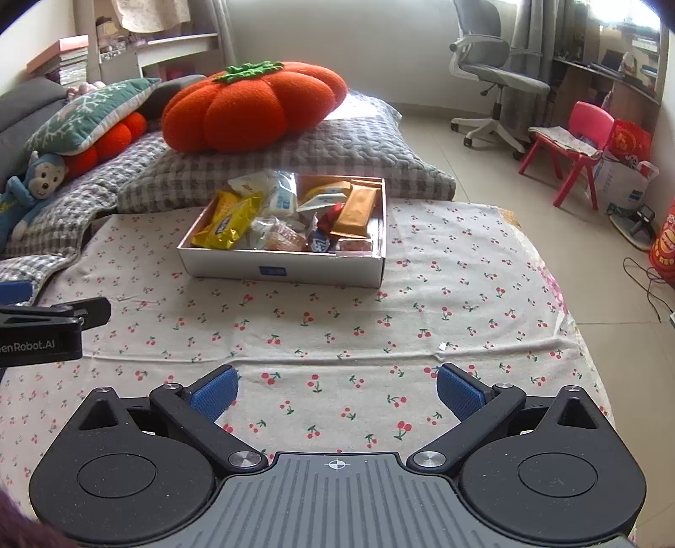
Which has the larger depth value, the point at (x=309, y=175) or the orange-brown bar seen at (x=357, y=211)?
point at (x=309, y=175)
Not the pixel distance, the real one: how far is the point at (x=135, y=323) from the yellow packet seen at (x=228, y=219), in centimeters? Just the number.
17.6
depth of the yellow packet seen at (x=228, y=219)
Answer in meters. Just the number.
0.357
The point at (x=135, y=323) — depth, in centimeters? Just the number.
33.3
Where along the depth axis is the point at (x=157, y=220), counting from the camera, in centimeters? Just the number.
49.0
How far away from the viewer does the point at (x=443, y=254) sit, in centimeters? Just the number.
40.3
